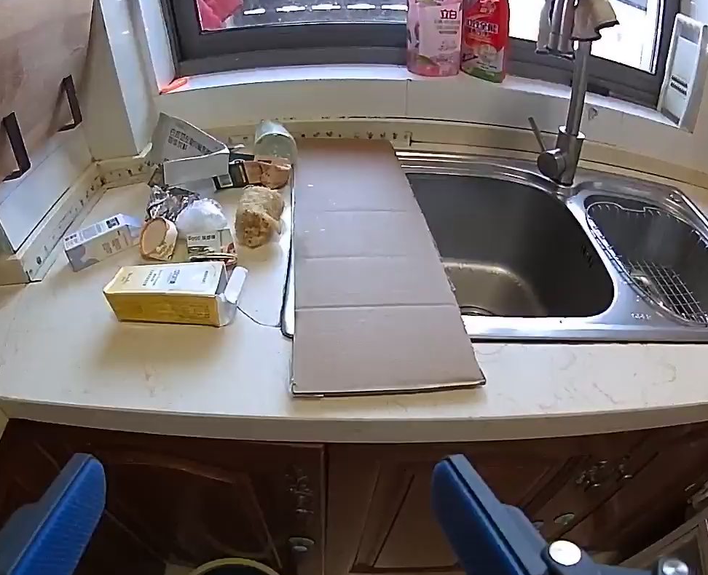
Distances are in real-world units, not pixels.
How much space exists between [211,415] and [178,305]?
0.386ft

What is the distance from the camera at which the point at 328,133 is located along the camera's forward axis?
760mm

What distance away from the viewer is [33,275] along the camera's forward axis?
476 mm

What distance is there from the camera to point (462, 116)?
2.485 feet

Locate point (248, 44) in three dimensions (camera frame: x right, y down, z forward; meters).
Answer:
(-0.187, -0.492, 0.782)

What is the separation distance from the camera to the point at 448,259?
31.98 inches

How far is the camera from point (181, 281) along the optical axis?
0.407 m

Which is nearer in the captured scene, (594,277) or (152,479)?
(152,479)

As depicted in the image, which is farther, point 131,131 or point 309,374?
point 131,131

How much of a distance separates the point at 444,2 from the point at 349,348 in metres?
0.625

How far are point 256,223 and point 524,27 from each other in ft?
2.444

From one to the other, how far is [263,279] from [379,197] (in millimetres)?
214

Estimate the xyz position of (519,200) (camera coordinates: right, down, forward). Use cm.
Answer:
(29.0, -15.3, 72.9)

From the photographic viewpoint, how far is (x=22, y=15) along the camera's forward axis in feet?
1.026

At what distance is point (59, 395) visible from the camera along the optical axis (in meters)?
0.346

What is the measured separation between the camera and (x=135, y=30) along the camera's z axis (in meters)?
0.600

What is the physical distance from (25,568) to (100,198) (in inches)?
27.77

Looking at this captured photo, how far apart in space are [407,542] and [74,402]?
56.4 cm

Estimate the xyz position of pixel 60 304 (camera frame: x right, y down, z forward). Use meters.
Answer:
(-0.342, 0.013, 0.442)

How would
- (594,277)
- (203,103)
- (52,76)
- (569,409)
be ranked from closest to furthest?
(569,409) < (52,76) < (594,277) < (203,103)

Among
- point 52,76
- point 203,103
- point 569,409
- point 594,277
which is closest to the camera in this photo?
point 569,409

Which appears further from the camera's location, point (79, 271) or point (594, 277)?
point (594, 277)

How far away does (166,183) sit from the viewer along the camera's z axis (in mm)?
548
